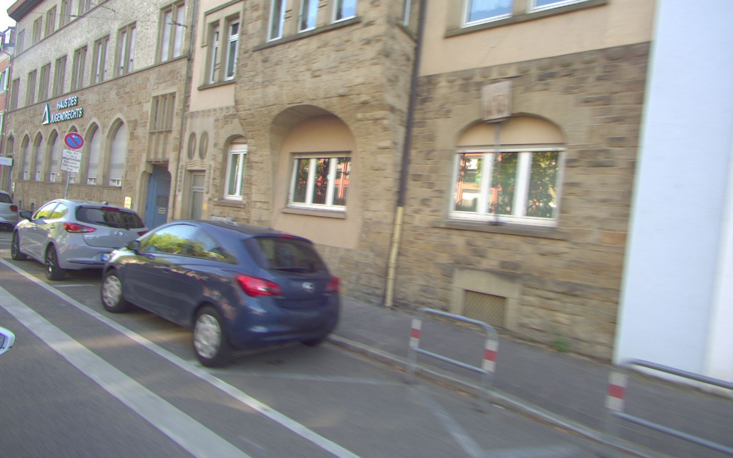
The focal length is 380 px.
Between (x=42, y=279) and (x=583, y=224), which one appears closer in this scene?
(x=583, y=224)

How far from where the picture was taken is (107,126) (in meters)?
16.8

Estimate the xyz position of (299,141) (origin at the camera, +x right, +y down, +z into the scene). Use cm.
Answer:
(-170, -234, 939)

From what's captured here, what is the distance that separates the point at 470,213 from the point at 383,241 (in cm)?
182

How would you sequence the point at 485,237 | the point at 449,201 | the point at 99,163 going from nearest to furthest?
the point at 485,237, the point at 449,201, the point at 99,163

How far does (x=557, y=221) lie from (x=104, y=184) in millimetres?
18413

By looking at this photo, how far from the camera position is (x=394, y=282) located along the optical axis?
775cm

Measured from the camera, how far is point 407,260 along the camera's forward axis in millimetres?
7658

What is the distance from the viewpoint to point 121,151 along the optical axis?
1644cm

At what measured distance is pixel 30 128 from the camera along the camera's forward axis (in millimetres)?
23508

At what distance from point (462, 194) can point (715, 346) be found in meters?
4.40

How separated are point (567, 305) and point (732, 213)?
2.31 metres

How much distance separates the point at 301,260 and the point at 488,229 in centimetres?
378

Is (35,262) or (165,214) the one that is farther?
(165,214)

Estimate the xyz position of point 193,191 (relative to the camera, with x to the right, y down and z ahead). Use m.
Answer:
(-5.98, -1.57, 12.90)

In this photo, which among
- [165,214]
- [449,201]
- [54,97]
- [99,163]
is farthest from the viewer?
[54,97]

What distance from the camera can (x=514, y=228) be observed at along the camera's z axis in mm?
6575

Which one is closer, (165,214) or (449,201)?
(449,201)

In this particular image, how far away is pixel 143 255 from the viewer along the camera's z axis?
4.99 meters

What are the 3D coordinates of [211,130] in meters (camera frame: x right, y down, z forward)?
(-5.00, -3.33, 12.03)

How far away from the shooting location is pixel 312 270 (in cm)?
450

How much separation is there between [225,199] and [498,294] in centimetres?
882

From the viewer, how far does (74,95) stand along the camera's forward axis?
1932 centimetres
